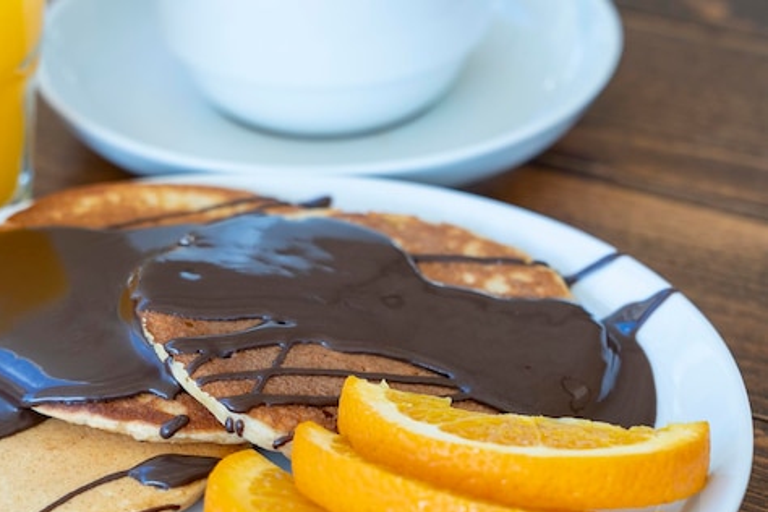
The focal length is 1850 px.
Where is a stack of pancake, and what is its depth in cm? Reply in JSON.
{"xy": [127, 430], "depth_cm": 40.3}
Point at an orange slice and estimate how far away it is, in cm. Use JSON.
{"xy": [524, 452], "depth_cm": 35.7}
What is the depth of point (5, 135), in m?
0.513
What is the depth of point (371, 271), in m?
0.440
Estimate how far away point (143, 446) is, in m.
0.413
